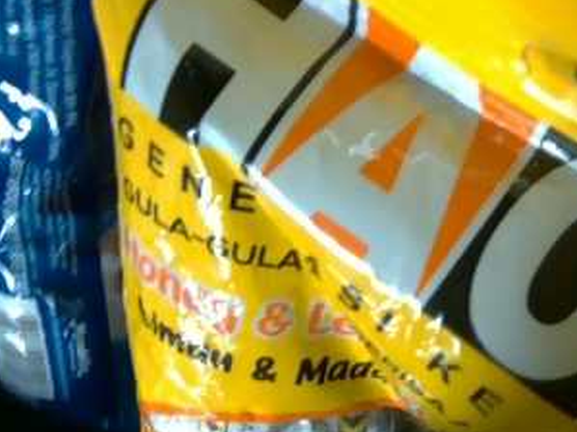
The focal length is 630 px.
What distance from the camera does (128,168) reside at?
75 millimetres

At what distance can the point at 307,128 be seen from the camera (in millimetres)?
64

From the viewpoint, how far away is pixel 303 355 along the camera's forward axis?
77mm

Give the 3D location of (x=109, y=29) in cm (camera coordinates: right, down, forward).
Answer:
(-1.8, -1.9, 7.1)

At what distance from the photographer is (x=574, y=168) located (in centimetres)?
5.8

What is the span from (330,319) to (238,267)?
1.3 cm

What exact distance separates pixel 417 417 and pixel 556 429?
0.018 metres

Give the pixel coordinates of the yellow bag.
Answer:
(377,207)

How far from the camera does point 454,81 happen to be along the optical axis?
62 mm

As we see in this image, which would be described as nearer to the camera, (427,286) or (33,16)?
(427,286)

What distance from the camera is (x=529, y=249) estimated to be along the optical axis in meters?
0.059

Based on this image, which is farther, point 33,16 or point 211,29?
point 33,16

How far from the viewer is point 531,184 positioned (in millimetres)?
59

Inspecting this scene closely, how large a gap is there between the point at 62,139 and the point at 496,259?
9.8 centimetres

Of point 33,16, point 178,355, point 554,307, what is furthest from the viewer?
point 33,16

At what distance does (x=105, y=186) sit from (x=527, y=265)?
0.338 ft

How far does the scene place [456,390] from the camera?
0.065 meters

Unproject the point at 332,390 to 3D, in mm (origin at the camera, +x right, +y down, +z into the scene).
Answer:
(6, 22, 79)
